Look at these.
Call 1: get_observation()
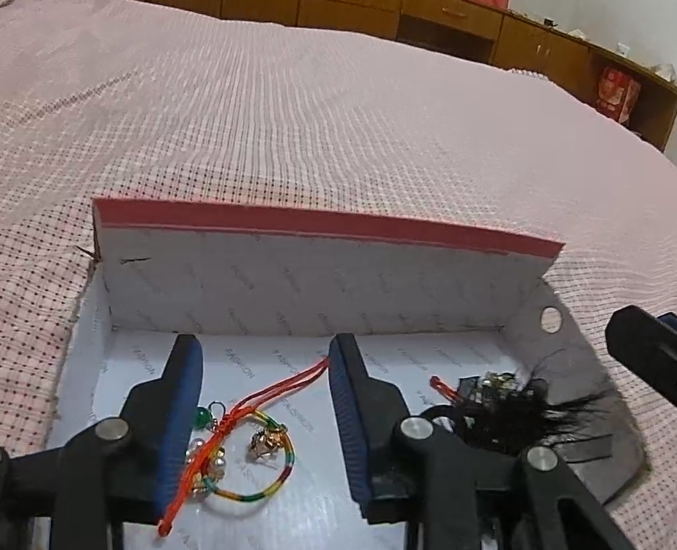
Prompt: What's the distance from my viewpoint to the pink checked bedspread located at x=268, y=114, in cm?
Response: Approx. 48.5 centimetres.

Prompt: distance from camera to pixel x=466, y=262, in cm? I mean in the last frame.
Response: Approx. 24.0 centimetres.

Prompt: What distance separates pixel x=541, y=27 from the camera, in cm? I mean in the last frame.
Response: Approx. 188.4 centimetres.

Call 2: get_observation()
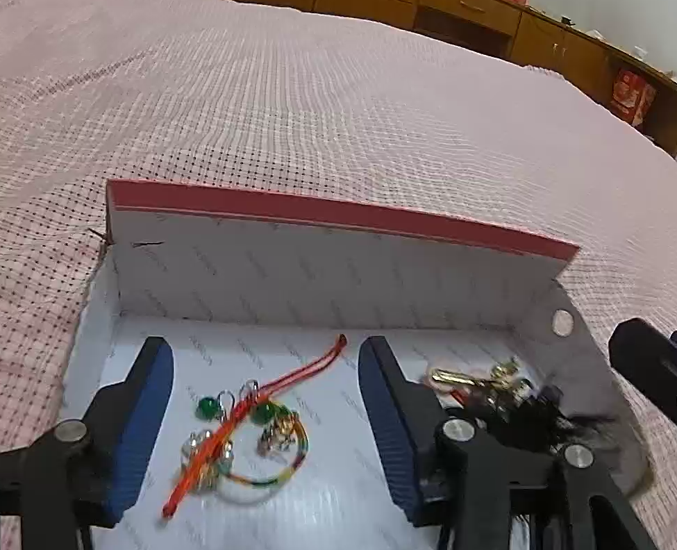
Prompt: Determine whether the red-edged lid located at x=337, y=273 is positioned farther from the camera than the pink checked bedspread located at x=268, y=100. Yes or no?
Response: No.

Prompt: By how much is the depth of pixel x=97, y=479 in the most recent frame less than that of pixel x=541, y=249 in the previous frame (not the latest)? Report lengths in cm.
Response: 18.2 centimetres.

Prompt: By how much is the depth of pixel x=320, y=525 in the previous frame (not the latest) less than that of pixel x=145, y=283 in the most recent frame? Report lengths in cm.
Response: 4.1 centimetres.

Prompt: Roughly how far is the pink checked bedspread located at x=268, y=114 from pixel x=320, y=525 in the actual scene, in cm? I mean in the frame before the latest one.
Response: Approx. 44.9 centimetres.

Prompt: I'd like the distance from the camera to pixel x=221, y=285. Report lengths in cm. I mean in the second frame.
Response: Approx. 21.6 centimetres.

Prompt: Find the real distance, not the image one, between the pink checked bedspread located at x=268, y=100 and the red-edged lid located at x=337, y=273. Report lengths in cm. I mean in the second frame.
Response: Approx. 32.5 centimetres.

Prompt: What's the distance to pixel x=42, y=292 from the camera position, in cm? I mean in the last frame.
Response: Approx. 19.3 centimetres.

